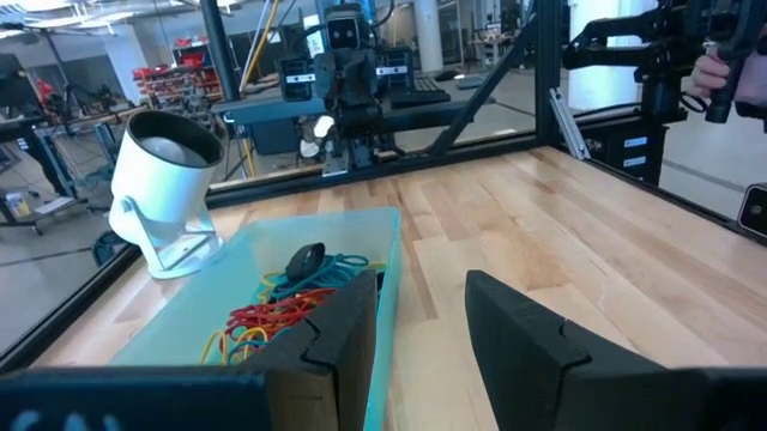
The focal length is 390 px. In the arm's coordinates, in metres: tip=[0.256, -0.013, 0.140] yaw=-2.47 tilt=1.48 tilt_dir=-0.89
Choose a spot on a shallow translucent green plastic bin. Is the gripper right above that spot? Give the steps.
Shallow translucent green plastic bin: at (355, 232)
Going straight down, the gripper lands: below the picture
Gap right in the picture ≈ -0.062 m
Gap up in the picture ≈ 0.273 m
Picture right, in the arm's axes = (cos(yaw), sin(yaw)) = (cos(-2.47), sin(-2.47)) = (-0.783, -0.622)
Picture up, in the arm's axes = (-sin(yaw), cos(yaw)) = (0.622, -0.783)
Move = gap right * picture right + gap up * picture up = -0.062 * (-0.783, -0.622) + 0.273 * (0.622, -0.783) = (0.218, -0.175) m
Goal = tip + move = (0.256, -0.013) + (0.218, -0.175) = (0.474, -0.188) m
Distance to move = sqrt(0.218^2 + (-0.175)^2) = 0.280 m
Lined up (within 0.02 m)? 0.280 >= 0.02, so no
